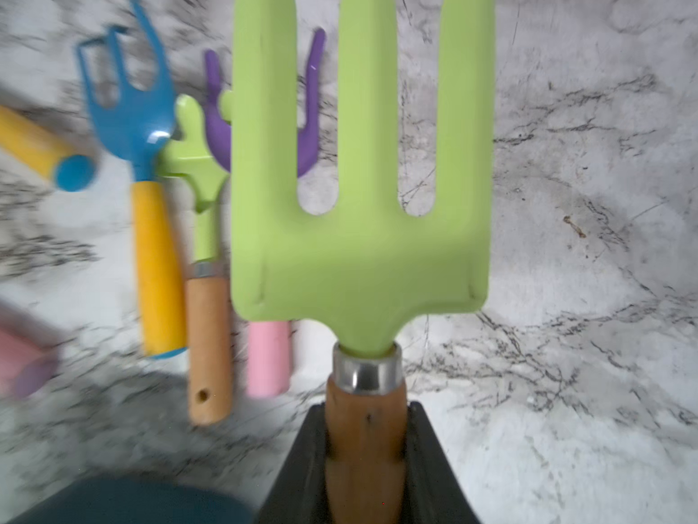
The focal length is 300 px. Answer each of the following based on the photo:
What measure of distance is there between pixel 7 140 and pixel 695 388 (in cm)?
47.3

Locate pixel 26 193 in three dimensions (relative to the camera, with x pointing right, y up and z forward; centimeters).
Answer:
(-22.5, 4.5, 22.1)

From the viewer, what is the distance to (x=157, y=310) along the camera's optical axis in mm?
188

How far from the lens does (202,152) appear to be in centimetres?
20.1

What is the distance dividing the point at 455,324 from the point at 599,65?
205 mm

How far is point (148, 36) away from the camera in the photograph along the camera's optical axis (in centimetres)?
21.8

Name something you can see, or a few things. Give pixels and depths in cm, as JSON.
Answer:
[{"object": "wooden handle", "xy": [365, 434], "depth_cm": 6.9}]

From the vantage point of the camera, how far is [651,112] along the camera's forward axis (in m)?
0.203

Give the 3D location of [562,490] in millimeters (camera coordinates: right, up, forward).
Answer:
(137, -136, 191)

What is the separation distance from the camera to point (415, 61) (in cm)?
21.3

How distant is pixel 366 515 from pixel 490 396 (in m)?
0.159

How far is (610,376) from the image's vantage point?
19.4 cm

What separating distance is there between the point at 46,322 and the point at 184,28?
0.702ft

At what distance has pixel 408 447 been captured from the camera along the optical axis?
0.239 feet

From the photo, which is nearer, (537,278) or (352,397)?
(352,397)

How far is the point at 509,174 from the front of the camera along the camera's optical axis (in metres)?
0.205

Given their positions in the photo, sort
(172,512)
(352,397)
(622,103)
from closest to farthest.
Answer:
1. (352,397)
2. (172,512)
3. (622,103)

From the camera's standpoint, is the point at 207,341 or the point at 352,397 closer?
the point at 352,397
